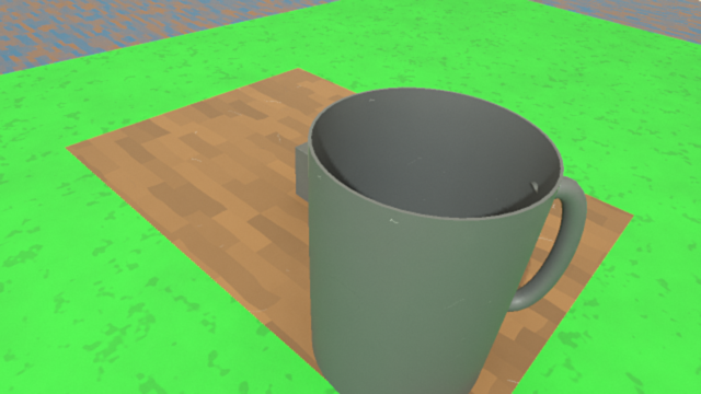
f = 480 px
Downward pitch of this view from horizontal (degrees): 37 deg
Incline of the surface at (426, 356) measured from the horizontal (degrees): 89 deg
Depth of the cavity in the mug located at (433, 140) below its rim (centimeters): 11.5 cm
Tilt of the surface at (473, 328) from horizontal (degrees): 89 deg
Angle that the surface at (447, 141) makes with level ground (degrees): 90 deg
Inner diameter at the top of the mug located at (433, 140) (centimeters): 9.3 cm
